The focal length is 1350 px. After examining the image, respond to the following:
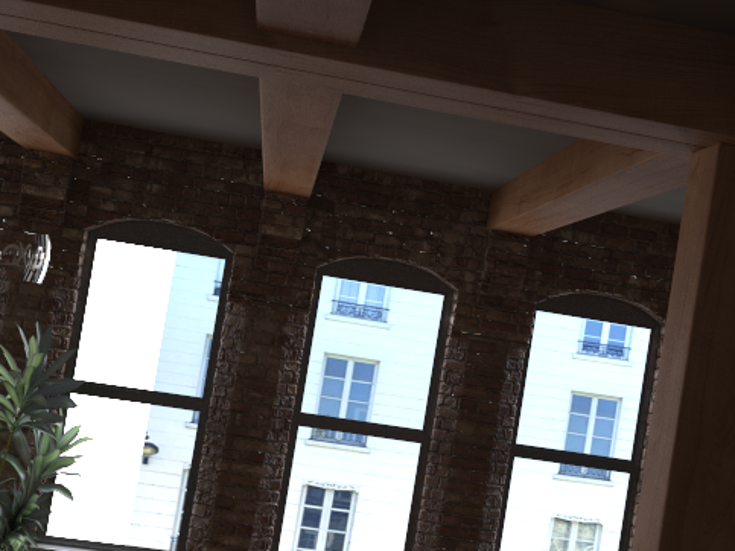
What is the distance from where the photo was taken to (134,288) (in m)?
8.98

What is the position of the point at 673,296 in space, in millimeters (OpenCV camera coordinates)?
(1017, 68, 4411)

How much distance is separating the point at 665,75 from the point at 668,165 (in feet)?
3.43

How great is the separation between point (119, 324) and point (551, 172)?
11.1 feet

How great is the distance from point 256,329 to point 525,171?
2.18 metres

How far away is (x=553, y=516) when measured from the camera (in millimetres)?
9094

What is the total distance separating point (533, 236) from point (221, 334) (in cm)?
215

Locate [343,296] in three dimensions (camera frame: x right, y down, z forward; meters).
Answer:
(-0.16, 0.14, 9.08)

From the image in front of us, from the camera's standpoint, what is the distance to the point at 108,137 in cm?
877

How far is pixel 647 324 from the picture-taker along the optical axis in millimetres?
9175

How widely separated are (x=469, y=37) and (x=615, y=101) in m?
0.48

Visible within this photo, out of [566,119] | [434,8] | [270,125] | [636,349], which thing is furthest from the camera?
[636,349]

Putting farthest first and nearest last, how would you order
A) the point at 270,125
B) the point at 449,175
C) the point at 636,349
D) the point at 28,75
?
the point at 636,349 → the point at 449,175 → the point at 28,75 → the point at 270,125

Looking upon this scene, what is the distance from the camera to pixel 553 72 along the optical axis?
4.03 metres

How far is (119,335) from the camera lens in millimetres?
8968

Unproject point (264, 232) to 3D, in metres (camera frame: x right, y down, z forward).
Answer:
(-0.64, -0.27, 8.64)

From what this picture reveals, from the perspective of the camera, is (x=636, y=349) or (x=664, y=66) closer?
(x=664, y=66)

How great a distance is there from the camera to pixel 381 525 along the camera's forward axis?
9018 millimetres

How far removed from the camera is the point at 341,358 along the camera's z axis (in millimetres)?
9060

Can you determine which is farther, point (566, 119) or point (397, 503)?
point (397, 503)

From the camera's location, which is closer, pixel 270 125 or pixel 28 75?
pixel 270 125

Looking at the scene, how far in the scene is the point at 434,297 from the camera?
9120mm

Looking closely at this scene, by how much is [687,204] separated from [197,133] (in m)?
4.67
